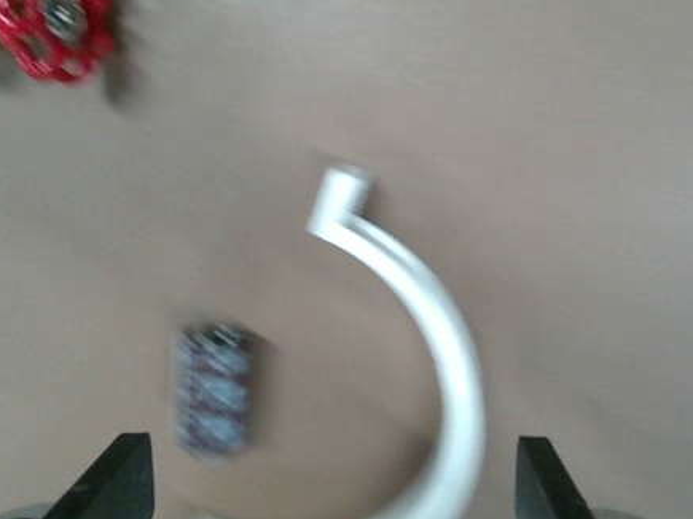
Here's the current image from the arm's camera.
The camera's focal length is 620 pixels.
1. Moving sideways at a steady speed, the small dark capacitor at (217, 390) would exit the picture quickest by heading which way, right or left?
left
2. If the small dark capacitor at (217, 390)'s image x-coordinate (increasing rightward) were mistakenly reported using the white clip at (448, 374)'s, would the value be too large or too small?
too large
